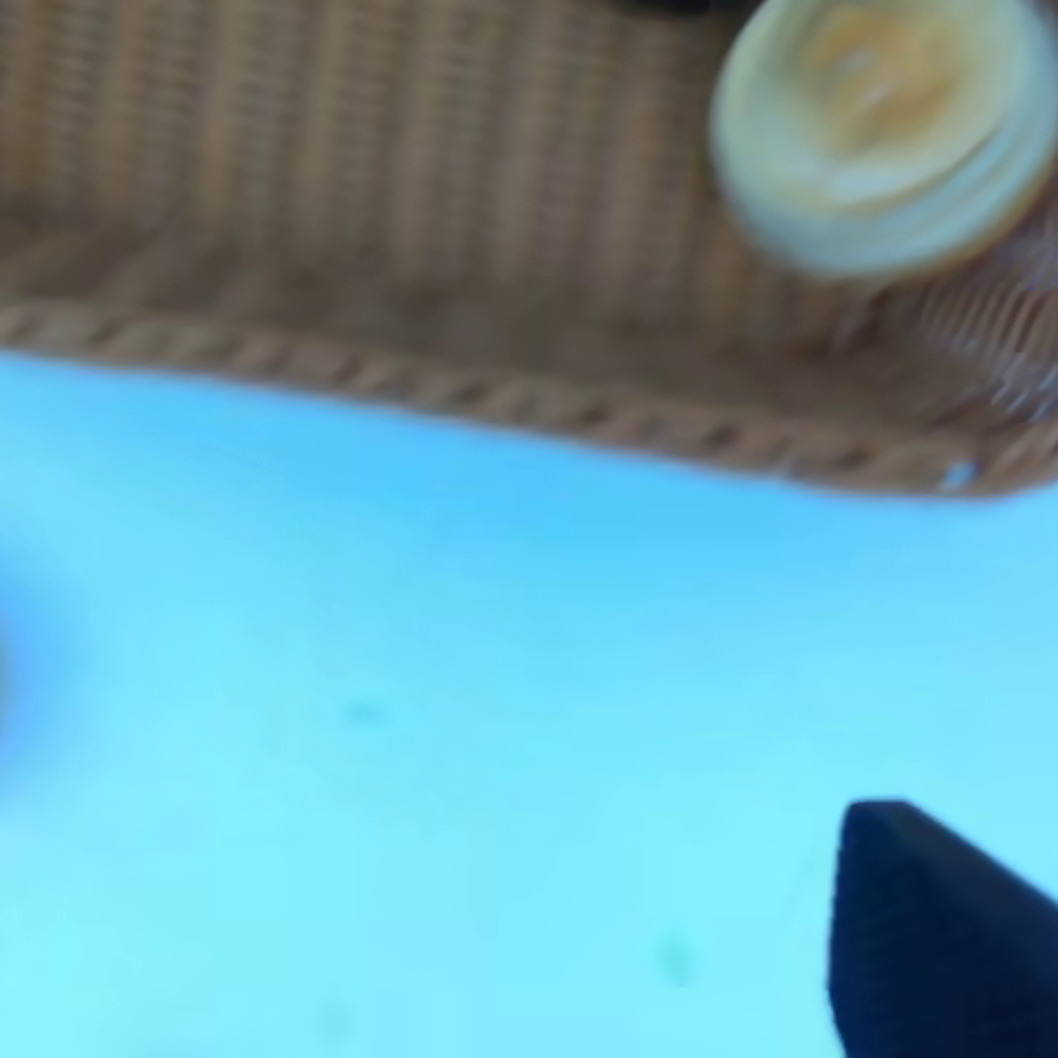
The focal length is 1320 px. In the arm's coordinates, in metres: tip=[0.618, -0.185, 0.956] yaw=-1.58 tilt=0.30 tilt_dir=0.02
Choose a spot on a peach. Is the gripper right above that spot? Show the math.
Peach: at (887, 122)
Where the gripper would land: (377, 581)
Error right in the image ~ 0.108 m
Error up in the image ~ 0.104 m
Image right, in the arm's axes = (cos(yaw), sin(yaw)) = (cos(-1.58), sin(-1.58)) = (-0.009, -1.000)
Image up, in the arm's axes = (-sin(yaw), cos(yaw)) = (1.000, -0.009)
Move = error right * image right + error up * image up = 0.108 * (-0.009, -1.000) + 0.104 * (1.000, -0.009) = (0.103, -0.109) m
Target = tip + move = (0.618, -0.185) + (0.103, -0.109) = (0.721, -0.294) m
Distance to move = sqrt(0.103**2 + (-0.109)**2) = 0.150 m
Lined up (within 0.02 m)? 0.150 >= 0.02, so no
